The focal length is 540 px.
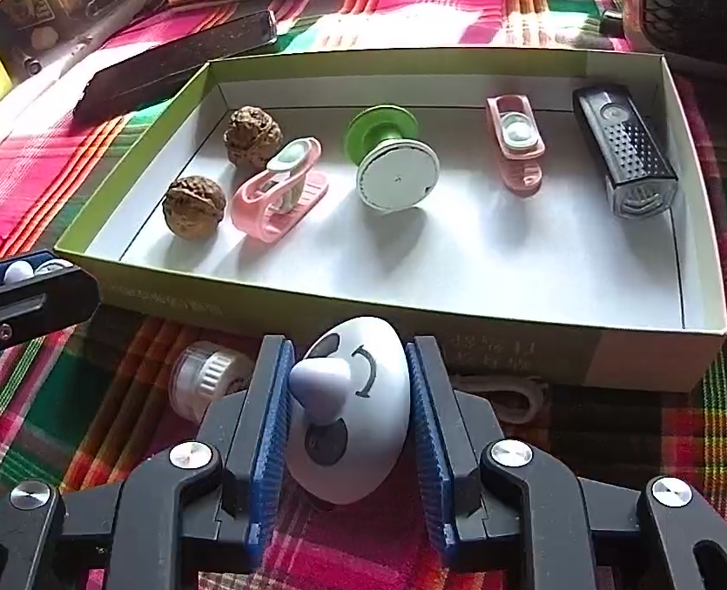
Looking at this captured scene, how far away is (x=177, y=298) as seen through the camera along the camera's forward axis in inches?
7.32

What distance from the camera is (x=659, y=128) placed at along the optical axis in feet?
0.68

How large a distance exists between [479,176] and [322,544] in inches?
6.18

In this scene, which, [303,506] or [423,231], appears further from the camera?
[423,231]

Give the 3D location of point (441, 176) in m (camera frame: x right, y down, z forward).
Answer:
(0.034, -0.051, 0.226)

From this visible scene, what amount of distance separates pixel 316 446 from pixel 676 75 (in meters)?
0.27

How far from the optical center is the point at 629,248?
0.18m

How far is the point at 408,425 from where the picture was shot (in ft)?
0.37

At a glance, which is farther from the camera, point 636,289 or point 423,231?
point 423,231

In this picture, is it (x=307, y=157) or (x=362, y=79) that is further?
(x=362, y=79)

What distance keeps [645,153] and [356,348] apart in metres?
0.14

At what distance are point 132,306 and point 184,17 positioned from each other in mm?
360

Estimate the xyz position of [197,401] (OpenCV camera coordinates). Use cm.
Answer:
(-5.0, 3.4, 15.7)

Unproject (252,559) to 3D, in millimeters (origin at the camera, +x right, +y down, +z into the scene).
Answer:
(-16, 40, 72)

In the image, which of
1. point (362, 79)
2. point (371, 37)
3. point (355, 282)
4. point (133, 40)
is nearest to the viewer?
point (355, 282)

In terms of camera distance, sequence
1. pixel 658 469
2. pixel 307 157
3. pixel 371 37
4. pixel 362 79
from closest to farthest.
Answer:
1. pixel 658 469
2. pixel 307 157
3. pixel 362 79
4. pixel 371 37

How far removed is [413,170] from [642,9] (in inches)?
6.32

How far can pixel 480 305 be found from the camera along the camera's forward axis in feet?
0.60

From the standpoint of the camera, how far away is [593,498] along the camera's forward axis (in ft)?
0.25

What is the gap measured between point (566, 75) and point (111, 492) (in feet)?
0.77

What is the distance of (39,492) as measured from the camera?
69mm

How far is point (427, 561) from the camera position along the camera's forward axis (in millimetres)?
138

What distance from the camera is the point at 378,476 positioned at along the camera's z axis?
0.367ft
